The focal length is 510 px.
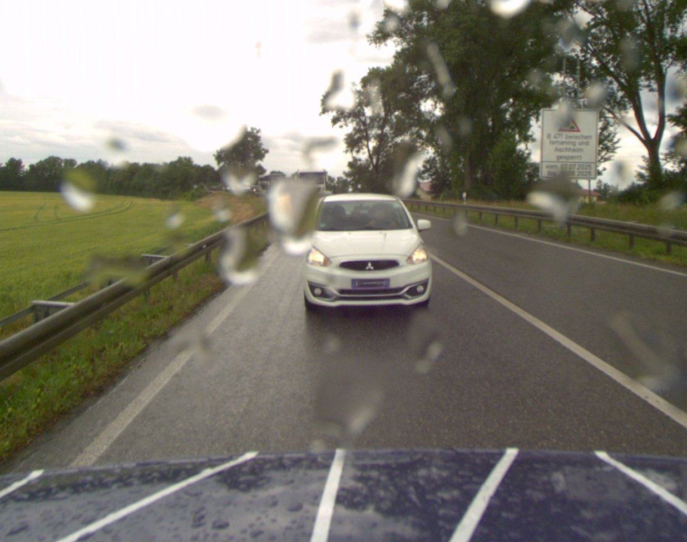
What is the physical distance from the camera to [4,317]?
963 cm

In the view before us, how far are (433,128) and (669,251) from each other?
145ft

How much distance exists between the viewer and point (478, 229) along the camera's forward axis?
19.5m

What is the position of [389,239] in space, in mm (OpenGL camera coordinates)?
(625, 445, -6907)

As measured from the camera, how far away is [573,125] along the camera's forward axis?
17386mm

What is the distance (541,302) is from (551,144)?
12.2 m

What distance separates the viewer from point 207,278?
9.12m

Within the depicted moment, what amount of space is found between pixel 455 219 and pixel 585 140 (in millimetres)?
8134

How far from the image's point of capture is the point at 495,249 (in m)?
13.2

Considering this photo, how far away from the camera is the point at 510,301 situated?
24.6 ft

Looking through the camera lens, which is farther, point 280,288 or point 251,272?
point 251,272

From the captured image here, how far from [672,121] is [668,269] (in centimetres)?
5365

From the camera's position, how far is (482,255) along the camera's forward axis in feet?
39.9

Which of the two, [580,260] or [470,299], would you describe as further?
[580,260]

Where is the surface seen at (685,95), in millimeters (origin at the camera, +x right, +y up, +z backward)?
(35274, 18113, -50199)

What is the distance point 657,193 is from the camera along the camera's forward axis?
42.0 metres

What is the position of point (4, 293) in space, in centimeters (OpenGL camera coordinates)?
(-792, -47, -1203)

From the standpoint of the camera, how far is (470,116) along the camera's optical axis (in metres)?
51.7

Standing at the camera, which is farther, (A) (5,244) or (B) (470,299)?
(A) (5,244)

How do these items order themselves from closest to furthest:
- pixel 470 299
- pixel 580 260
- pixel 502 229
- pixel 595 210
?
1. pixel 470 299
2. pixel 580 260
3. pixel 502 229
4. pixel 595 210

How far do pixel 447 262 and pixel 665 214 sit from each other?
651 inches

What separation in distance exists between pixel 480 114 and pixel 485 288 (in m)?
48.6

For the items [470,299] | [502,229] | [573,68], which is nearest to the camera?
[470,299]
